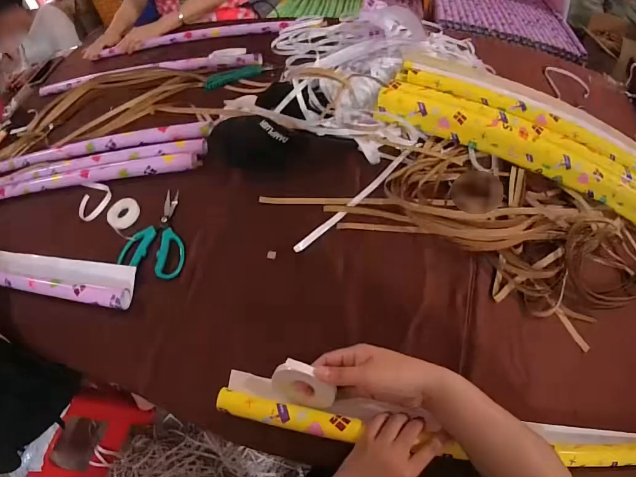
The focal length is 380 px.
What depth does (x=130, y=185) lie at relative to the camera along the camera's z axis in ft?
1.946

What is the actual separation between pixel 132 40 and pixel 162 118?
0.445 metres

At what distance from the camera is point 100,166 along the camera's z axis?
0.610 m

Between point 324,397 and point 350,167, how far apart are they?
1.150 feet

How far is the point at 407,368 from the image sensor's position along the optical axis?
346 millimetres

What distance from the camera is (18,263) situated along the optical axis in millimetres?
507

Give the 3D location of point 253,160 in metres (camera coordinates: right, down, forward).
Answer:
(-0.101, -0.127, 0.597)

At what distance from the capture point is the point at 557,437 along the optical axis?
1.107ft

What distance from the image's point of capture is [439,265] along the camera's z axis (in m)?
0.496

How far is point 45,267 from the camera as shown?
0.500 metres

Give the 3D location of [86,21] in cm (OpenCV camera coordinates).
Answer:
(-231.2, -246.4, 301.2)

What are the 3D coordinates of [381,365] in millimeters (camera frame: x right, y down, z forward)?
(65, 121, 349)

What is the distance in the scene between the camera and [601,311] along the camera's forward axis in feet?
1.438

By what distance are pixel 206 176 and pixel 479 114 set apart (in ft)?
1.540

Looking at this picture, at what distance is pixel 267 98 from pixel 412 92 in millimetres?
248

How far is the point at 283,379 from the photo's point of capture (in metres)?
0.386
